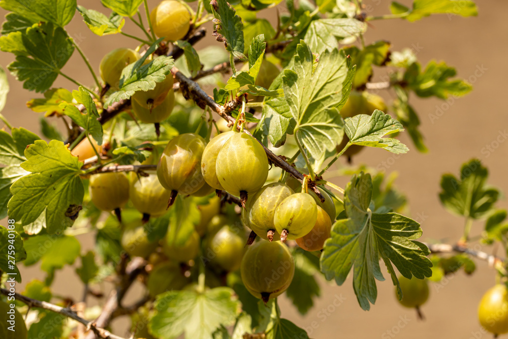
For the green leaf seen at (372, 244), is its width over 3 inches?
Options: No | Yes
No
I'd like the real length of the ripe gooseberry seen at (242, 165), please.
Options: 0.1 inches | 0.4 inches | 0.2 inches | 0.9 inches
0.9 inches
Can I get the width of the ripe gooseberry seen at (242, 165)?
0.6 inches
